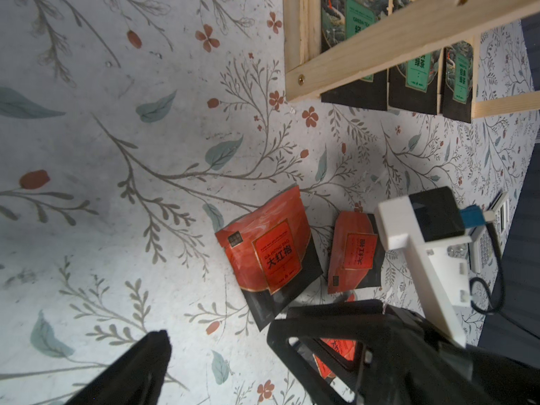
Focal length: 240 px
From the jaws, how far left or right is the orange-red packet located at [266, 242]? left: 0.8 centimeters
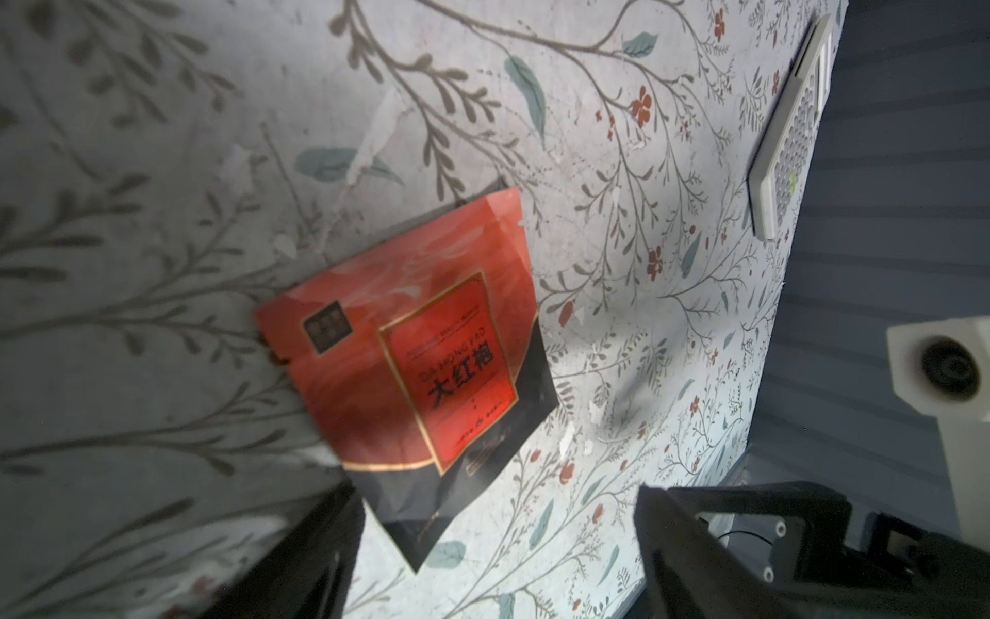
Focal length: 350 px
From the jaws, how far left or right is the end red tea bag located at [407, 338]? left: 2.4 centimeters
